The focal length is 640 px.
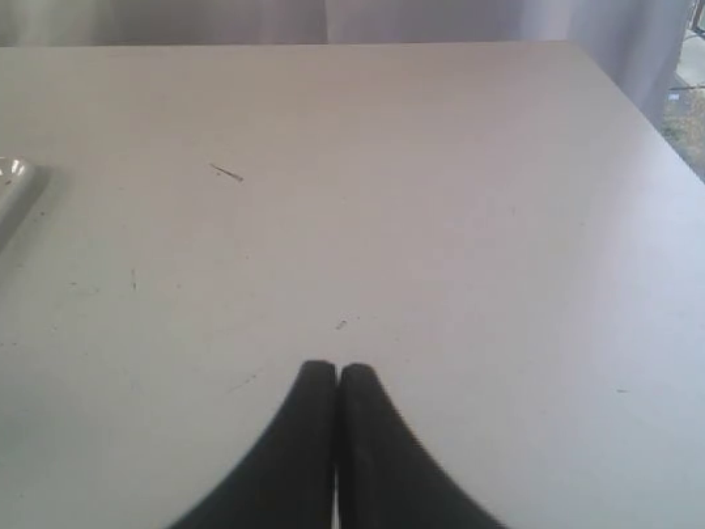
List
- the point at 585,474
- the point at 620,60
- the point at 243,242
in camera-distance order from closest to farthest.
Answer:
the point at 585,474, the point at 243,242, the point at 620,60

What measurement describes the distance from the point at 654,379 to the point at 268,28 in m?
0.571

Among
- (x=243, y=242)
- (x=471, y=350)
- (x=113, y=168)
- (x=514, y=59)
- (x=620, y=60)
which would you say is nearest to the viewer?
(x=471, y=350)

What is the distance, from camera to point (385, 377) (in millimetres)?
321

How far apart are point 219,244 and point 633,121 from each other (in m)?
0.351

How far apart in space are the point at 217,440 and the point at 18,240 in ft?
0.738

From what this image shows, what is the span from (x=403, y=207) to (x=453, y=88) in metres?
0.208

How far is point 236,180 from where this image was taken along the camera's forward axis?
47.4 cm

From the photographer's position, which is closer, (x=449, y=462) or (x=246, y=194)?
(x=449, y=462)

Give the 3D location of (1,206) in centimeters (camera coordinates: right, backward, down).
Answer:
(-24.4, -44.5, -4.1)

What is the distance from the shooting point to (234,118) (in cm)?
55.9

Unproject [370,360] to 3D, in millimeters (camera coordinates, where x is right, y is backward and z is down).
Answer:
(9, -329, 48)

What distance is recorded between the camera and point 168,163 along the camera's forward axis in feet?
1.637

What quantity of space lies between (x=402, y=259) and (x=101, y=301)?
178mm

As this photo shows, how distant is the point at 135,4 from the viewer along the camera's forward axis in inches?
28.03

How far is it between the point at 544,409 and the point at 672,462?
5.4 cm

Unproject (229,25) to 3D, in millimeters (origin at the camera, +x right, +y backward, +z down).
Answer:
(-140, -721, -272)

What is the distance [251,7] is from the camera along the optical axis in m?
0.708

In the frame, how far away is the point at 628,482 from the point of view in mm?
273

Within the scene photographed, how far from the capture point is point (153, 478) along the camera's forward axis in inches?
11.03

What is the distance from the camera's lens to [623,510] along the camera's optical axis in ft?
0.867

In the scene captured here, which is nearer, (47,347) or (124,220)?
(47,347)

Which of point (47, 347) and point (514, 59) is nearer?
point (47, 347)
